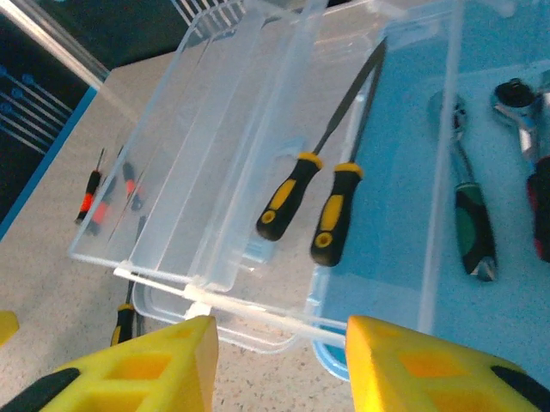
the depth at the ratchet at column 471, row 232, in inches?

8.2 inches.

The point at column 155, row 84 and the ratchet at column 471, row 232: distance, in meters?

0.546 meters.

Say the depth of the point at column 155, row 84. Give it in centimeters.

57.7 centimeters.

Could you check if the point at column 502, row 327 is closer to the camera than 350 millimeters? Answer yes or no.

Yes.

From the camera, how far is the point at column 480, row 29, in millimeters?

248 millimeters.

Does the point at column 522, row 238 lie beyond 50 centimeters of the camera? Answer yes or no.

No.

